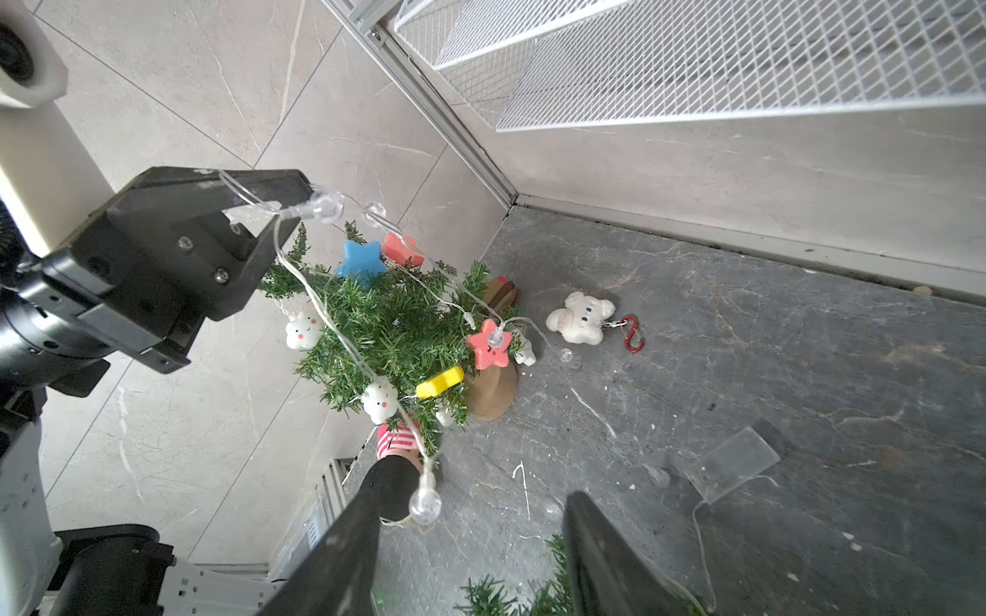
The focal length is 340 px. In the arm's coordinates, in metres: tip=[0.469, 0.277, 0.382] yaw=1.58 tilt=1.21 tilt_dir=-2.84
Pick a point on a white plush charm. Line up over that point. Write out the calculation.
White plush charm: at (576, 319)
Spot straight below the gripper: (714, 566)
Error right in the image ≈ -0.069 m
Error up in the image ≈ 0.268 m
Image right, in the arm's axes = (cos(yaw), sin(yaw)) = (cos(1.58), sin(1.58)) = (-0.009, 1.000)
Image up, in the arm's axes = (-sin(yaw), cos(yaw)) = (-1.000, -0.009)
Move = error right * image right + error up * image up = -0.069 * (-0.009, 1.000) + 0.268 * (-1.000, -0.009) = (-0.267, -0.071) m
Goal = tip + move = (0.469, 0.277) + (-0.267, -0.071) = (0.202, 0.206) m
Distance to move = sqrt((-0.267)^2 + (-0.071)^2) = 0.276 m
Lined up already (within 0.02 m)? 0.276 >= 0.02, so no
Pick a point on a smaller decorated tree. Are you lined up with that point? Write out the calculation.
Smaller decorated tree: at (409, 330)
Spot straight below the gripper: (714, 566)
Error right in the image ≈ -0.204 m
Error up in the image ≈ 0.207 m
Image right, in the arm's axes = (cos(yaw), sin(yaw)) = (cos(1.58), sin(1.58)) = (-0.009, 1.000)
Image up, in the arm's axes = (-sin(yaw), cos(yaw)) = (-1.000, -0.009)
Move = error right * image right + error up * image up = -0.204 * (-0.009, 1.000) + 0.207 * (-1.000, -0.009) = (-0.205, -0.206) m
Goal = tip + move = (0.469, 0.277) + (-0.205, -0.206) = (0.264, 0.071) m
Distance to move = sqrt((-0.205)^2 + (-0.206)^2) = 0.291 m
Lined up (within 0.02 m)? 0.291 >= 0.02, so no
